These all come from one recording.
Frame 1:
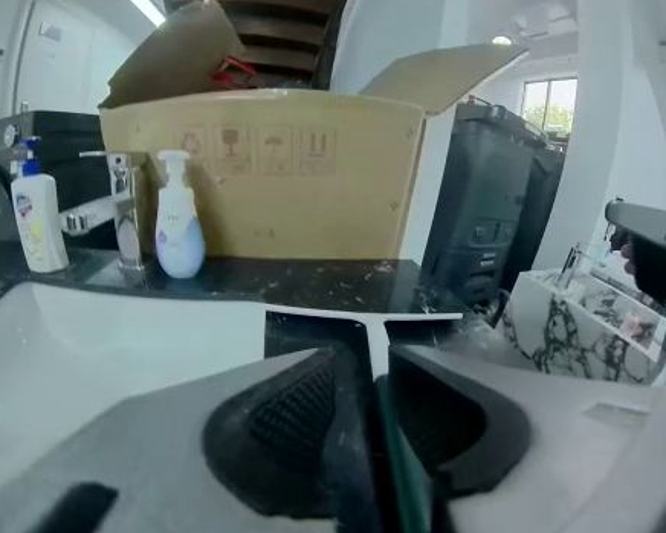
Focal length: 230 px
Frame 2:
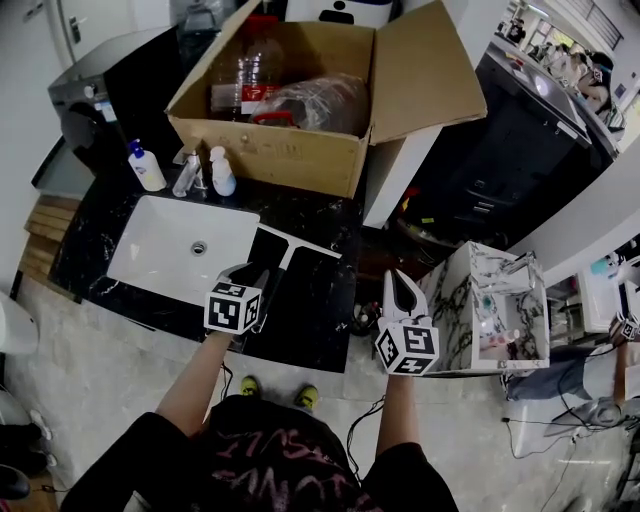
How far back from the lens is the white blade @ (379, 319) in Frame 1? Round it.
The camera is 0.24 m from the white blade @ (379, 319) in Frame 1.

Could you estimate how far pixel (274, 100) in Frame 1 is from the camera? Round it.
It's about 0.25 m away.

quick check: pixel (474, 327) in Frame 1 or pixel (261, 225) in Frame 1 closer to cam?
It looks like pixel (474, 327) in Frame 1 is nearer.

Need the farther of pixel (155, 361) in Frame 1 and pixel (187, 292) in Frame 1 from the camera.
It's pixel (187, 292) in Frame 1.

